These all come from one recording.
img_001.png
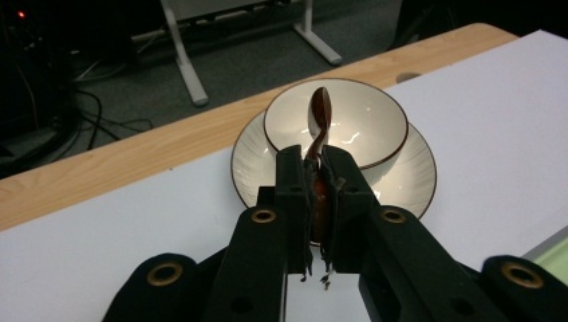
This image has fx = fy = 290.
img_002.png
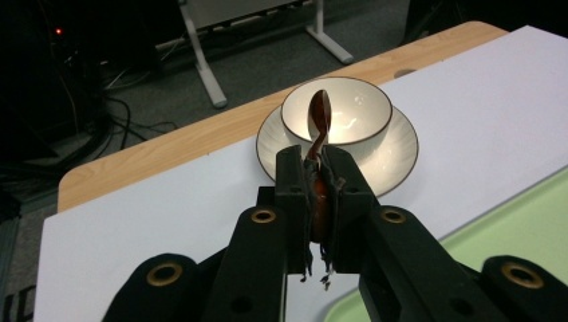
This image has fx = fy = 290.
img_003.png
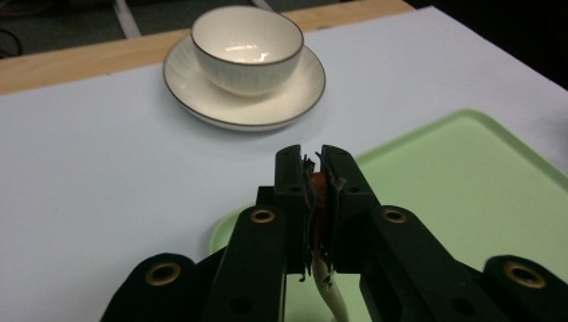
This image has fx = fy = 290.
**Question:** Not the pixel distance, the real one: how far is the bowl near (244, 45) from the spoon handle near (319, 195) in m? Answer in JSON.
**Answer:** {"value_m": 0.290}

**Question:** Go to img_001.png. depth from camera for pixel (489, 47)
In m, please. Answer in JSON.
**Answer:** {"value_m": 0.473}

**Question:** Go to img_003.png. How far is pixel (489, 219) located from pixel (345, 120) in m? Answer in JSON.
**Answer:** {"value_m": 0.179}

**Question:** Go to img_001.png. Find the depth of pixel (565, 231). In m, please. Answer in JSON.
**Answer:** {"value_m": 0.236}

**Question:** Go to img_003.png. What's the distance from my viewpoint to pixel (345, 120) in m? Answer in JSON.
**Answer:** {"value_m": 0.342}

